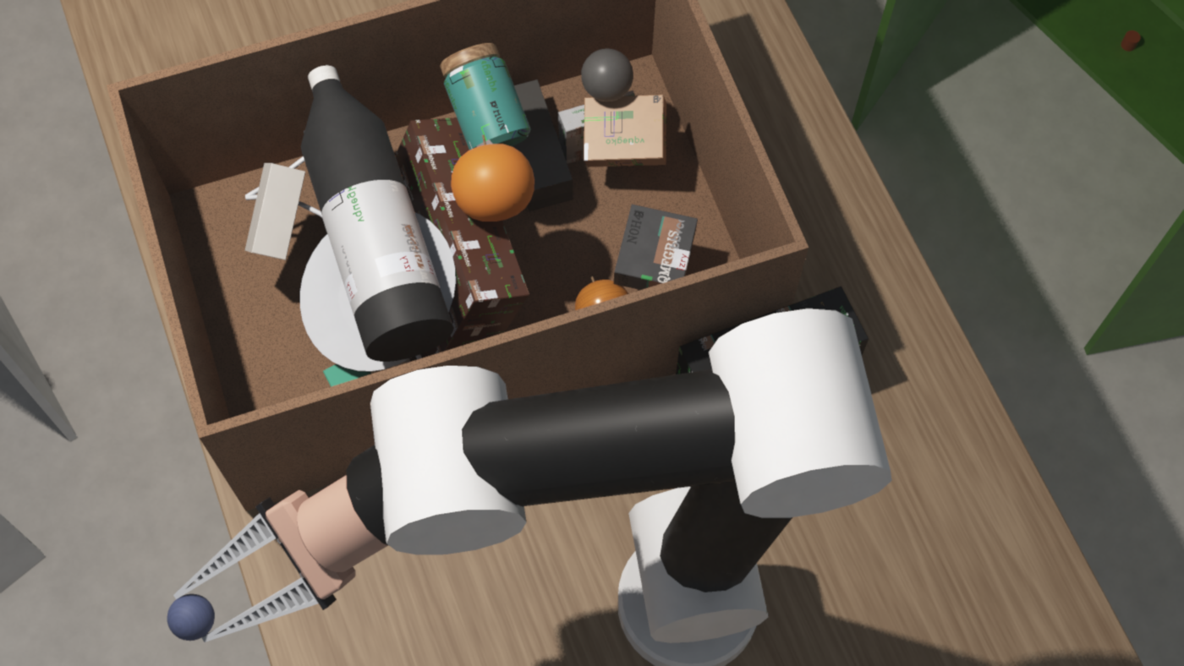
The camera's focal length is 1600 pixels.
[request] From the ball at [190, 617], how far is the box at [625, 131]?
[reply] 0.7 m
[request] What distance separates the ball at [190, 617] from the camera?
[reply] 1.4 m
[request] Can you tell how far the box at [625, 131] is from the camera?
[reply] 1.7 m
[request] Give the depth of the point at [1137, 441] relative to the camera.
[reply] 2.7 m
